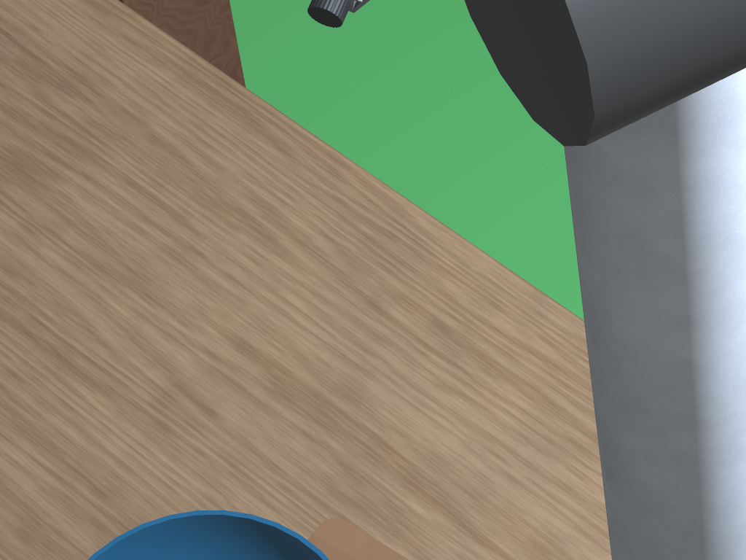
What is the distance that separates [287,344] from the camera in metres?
1.632

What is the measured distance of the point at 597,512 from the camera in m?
1.551

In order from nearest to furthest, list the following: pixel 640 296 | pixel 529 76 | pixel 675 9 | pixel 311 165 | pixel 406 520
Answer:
pixel 675 9 → pixel 529 76 → pixel 640 296 → pixel 406 520 → pixel 311 165

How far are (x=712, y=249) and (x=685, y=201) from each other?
3.1cm

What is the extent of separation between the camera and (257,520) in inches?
58.25

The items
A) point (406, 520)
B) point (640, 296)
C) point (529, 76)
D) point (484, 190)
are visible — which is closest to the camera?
point (529, 76)

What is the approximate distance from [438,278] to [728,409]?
63.6 cm

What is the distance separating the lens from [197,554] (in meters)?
1.506

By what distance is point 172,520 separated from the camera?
1485 mm

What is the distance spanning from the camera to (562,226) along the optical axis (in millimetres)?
2726

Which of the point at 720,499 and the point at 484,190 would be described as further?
the point at 484,190

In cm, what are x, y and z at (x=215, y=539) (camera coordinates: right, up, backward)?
(-9.4, -15.4, -150.0)

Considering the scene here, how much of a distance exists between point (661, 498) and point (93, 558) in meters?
0.497

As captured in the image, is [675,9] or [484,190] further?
[484,190]

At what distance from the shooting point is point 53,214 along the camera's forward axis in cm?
170.0

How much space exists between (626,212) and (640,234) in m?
0.011

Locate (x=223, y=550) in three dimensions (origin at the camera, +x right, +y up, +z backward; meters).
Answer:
(-0.089, -0.161, -1.505)

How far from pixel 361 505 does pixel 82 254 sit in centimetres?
26.9

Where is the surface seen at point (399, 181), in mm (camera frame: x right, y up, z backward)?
(29, 107, -2773)

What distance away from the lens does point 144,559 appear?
1.499 m

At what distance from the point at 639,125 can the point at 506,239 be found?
6.003 ft

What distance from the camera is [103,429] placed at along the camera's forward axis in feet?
5.272

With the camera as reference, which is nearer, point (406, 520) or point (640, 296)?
point (640, 296)
